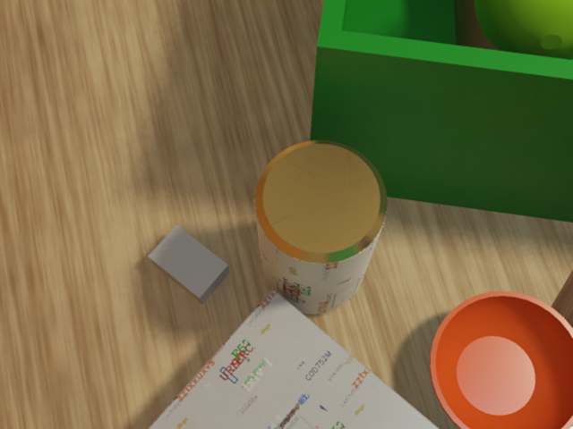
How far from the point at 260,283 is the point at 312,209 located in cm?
12.6

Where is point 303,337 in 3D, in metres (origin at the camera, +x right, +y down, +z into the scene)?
(0.010, 0.069, 0.420)

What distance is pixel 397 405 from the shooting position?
16.06 inches

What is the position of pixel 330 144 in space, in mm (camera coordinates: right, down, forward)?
(22, -36, 382)

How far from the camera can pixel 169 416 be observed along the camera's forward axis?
40.6cm

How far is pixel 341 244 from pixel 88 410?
0.661 feet

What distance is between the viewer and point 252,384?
0.411 metres

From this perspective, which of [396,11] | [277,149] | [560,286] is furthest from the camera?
[396,11]

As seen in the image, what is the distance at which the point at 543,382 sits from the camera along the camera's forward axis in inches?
17.91

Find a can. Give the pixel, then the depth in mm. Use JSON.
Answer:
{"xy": [318, 222], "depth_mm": 367}

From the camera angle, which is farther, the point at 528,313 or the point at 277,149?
the point at 277,149

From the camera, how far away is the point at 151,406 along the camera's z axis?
0.456 metres

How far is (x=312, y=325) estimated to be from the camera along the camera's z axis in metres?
0.423

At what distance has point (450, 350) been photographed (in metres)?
0.459

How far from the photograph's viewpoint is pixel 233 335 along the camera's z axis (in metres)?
0.420

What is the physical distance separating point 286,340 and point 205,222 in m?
0.114

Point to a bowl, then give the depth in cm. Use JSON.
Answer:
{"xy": [504, 364], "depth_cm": 46.1}

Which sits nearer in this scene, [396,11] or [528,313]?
[528,313]

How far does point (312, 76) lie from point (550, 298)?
0.220 m
